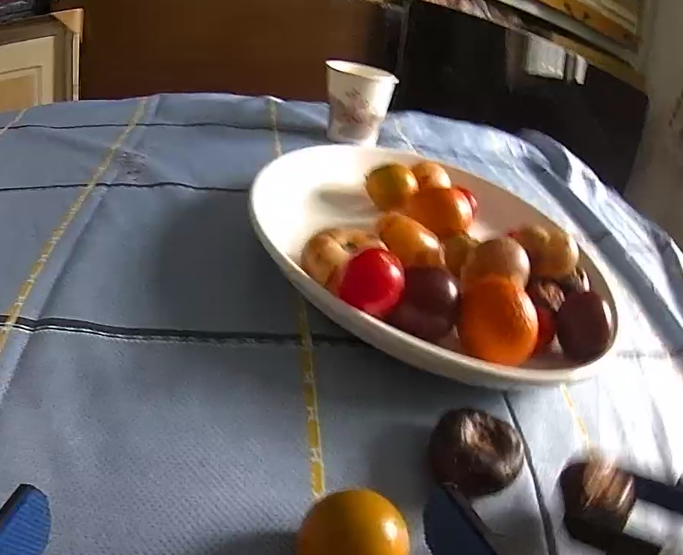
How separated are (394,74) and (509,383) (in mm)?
1220

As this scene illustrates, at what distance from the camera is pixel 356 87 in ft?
1.44

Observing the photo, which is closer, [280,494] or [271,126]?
[280,494]

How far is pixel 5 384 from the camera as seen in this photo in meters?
0.16

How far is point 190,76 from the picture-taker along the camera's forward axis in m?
1.13

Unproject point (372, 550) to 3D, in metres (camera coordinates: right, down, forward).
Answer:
(0.013, 0.080, 0.120)

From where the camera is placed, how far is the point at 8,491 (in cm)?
12.7

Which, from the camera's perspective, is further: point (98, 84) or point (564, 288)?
point (98, 84)

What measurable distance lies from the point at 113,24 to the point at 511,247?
1.20 meters

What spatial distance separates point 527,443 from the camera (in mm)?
208

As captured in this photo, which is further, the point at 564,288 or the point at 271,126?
the point at 271,126

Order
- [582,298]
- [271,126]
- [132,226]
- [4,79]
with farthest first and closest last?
[4,79] → [271,126] → [132,226] → [582,298]

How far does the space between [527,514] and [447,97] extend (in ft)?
4.04

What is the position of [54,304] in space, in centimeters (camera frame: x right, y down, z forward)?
(-15.1, 1.0, 21.1)

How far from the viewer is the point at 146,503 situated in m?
0.14

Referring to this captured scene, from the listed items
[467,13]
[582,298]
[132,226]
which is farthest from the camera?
[467,13]

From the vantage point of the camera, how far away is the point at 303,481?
166 millimetres

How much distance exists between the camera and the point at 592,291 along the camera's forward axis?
239 millimetres

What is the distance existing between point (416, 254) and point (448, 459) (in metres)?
0.12

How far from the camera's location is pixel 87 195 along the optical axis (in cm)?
30.8

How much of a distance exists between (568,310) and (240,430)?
187 mm

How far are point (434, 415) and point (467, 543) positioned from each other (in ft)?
0.40

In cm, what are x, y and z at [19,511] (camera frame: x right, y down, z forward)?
(-6.9, 5.0, 7.2)
